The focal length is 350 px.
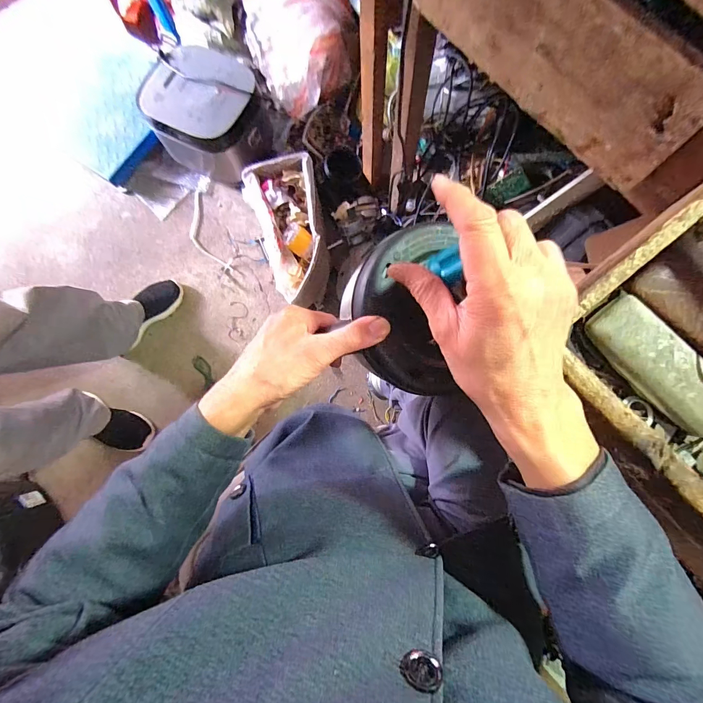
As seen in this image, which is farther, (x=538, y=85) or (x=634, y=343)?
(x=538, y=85)

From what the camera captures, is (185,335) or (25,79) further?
(25,79)

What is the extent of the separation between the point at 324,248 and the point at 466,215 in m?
0.763

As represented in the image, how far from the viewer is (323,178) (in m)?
1.073

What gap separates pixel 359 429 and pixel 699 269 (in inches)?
15.79

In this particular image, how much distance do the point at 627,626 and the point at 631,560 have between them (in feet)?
0.135

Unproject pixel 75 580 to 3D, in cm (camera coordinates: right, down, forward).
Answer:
(-19.4, 16.1, 24.7)

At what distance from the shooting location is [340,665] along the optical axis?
18.4 centimetres

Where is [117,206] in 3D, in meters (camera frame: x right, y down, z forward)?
(-0.771, -0.477, 1.158)

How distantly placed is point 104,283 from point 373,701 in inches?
50.49

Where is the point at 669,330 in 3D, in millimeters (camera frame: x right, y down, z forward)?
(300, -20, 332)

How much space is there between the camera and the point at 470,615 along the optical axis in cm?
27.5

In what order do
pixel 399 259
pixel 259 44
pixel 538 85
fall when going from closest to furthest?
pixel 399 259, pixel 538 85, pixel 259 44

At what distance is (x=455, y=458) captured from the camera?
0.396 metres

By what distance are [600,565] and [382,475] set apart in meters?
0.234

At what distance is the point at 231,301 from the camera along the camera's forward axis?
42.52 inches

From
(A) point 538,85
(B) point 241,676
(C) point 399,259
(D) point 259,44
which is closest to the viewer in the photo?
(B) point 241,676

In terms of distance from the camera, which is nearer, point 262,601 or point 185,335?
point 262,601

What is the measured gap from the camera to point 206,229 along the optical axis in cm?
111.3

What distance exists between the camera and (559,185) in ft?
2.315

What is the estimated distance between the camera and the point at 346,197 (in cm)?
111.6

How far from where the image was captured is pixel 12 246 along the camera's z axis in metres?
1.162

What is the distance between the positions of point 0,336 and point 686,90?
98.7 cm
